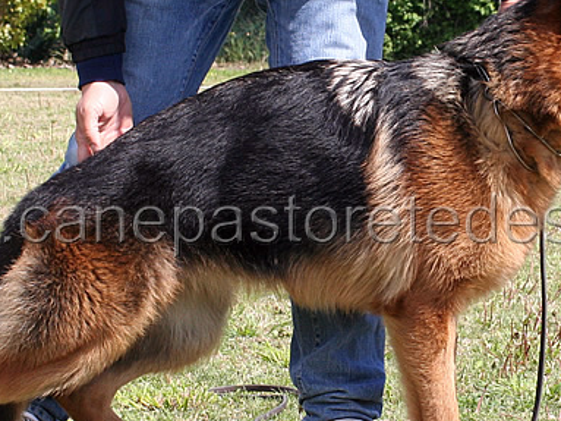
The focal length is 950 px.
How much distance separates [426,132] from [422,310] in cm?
55

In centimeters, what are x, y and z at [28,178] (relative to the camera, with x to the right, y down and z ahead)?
(-205, -26, 783)

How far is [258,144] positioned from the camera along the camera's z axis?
9.82ft

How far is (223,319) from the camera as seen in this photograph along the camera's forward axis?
3447 millimetres

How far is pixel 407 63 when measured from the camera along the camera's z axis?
10.2 ft

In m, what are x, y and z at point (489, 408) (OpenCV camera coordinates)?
(0.84, 0.79, 3.78)

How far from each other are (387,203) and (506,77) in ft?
1.78

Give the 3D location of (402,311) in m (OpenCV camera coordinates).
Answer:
(0.38, 0.32, 2.98)

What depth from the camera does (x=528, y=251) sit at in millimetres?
2960

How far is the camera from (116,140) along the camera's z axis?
3.07m

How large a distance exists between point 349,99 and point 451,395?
3.24 ft

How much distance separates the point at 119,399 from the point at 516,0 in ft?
7.16

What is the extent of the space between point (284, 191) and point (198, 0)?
85 cm

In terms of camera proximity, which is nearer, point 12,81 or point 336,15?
point 336,15

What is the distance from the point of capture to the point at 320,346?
11.2 ft

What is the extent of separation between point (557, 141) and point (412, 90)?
0.48 metres

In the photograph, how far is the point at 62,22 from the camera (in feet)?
11.2

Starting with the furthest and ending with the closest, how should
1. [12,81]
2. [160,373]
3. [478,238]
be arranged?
[12,81] → [160,373] → [478,238]

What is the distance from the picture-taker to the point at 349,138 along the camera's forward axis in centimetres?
298

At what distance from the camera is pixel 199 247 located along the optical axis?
2973 mm

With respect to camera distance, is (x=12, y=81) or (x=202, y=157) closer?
(x=202, y=157)

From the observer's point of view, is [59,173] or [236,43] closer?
[59,173]

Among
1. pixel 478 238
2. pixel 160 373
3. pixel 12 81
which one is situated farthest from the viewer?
pixel 12 81
